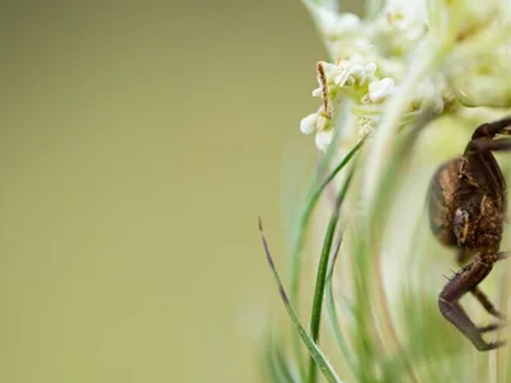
| the brown spider width across | 0.4 cm |
| physical length of the brown spider | 1.2 cm |
